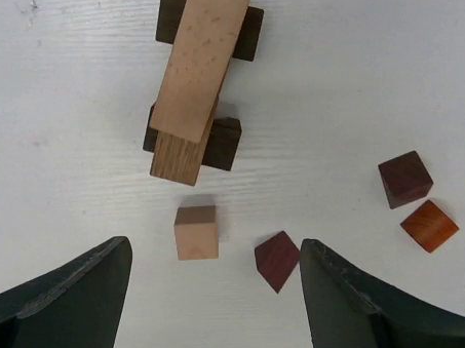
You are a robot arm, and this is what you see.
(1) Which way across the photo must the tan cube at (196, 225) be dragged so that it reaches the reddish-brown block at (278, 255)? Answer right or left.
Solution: right
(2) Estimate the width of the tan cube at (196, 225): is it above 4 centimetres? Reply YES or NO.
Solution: NO
